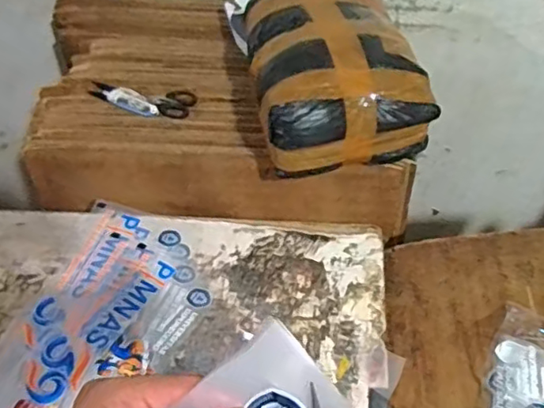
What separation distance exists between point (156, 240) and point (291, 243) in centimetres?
19.9

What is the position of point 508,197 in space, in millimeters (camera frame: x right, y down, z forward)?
(661, -17, 1542)

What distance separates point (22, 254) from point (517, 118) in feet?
3.574

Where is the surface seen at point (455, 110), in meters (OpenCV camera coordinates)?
(0.433, -0.214, 1.339)

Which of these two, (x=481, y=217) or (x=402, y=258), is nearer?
(x=402, y=258)

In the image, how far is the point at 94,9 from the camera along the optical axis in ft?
3.948

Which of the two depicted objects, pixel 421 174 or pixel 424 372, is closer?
pixel 424 372

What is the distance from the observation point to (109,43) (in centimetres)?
113.0

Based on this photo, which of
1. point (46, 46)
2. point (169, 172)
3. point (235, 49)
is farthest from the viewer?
point (46, 46)

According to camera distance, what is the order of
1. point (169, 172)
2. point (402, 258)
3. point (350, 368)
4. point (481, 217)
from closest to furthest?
1. point (350, 368)
2. point (402, 258)
3. point (169, 172)
4. point (481, 217)

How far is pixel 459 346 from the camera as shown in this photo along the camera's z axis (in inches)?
28.71

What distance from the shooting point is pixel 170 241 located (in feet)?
2.883

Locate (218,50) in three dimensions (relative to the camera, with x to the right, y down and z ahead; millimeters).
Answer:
(-89, -270, 1112)

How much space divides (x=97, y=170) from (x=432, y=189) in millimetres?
909

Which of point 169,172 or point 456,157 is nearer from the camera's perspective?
point 169,172

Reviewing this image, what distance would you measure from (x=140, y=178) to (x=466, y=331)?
0.572m

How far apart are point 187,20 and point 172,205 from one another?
374 mm

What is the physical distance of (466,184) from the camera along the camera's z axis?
5.019ft

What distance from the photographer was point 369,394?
69.7 cm

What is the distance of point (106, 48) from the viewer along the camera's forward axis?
1119mm

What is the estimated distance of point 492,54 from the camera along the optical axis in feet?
4.010

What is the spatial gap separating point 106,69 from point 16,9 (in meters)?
0.381

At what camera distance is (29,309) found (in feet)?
2.678
